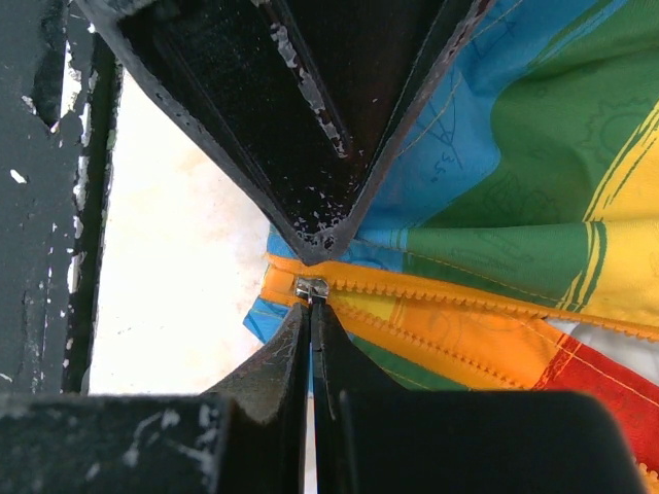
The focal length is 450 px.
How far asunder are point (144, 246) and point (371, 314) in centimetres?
8.7

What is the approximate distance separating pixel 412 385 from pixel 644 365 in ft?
0.286

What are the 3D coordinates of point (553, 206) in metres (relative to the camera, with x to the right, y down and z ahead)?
(0.076, -0.014, 0.151)

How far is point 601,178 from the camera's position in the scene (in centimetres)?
14.7

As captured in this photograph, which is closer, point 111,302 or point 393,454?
point 393,454

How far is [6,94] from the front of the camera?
0.150 m

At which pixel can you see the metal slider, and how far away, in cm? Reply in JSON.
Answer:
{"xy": [311, 289], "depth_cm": 15.4}

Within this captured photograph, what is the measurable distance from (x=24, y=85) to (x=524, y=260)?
0.177m

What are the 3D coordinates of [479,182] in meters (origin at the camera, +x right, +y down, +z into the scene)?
(0.051, -0.022, 0.152)

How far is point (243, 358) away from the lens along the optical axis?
0.567ft

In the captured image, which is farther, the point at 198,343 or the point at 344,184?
the point at 198,343

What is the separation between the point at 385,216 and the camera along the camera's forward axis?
155 millimetres

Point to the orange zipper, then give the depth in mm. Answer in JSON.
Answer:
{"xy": [528, 314], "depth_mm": 157}

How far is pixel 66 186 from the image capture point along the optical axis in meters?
0.157

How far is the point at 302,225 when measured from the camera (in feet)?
0.368

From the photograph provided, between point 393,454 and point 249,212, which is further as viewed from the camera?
point 249,212

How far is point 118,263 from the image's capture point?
0.164m

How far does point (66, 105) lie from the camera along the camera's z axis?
152 mm

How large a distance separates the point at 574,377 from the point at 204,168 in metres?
0.152
